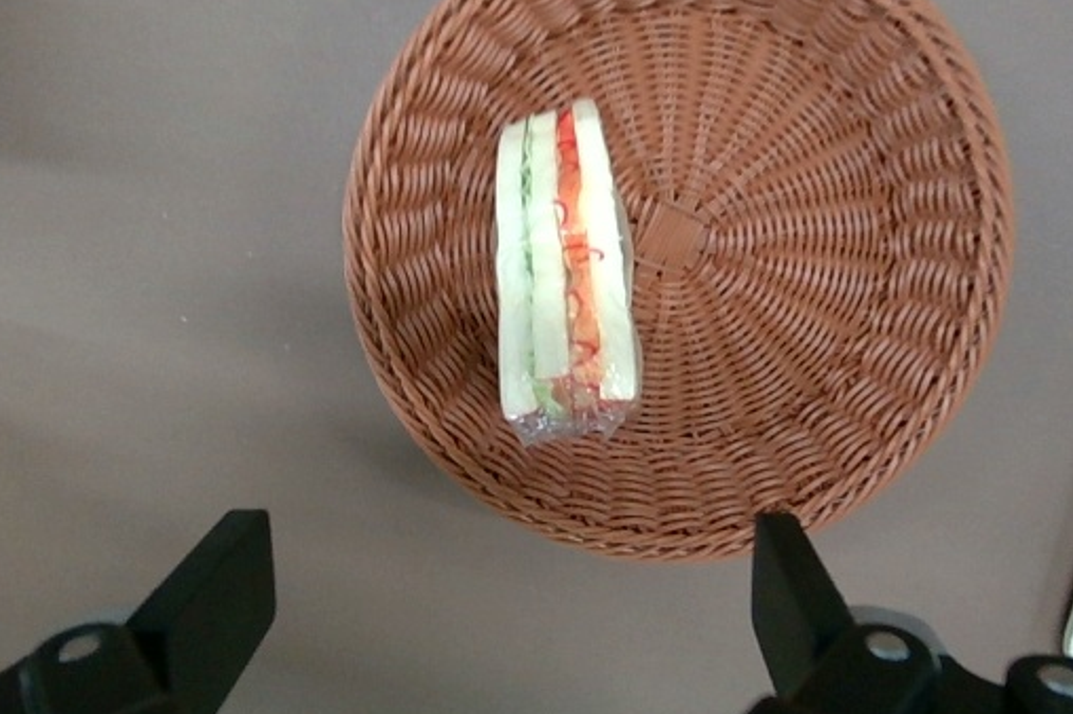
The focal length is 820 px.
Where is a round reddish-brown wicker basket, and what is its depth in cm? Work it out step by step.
Position in the image: (831, 123)
Edge pixels: (343, 229), (1010, 229)
Apparent span = 1010 − 343 = 667 px
Real span ≈ 29.0 cm
Distance = focal length × real span / apparent span = 820 × 29.0 / 667 = 35.7 cm
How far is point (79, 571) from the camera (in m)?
0.43
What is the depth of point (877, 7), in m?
0.35
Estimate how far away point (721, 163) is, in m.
0.39
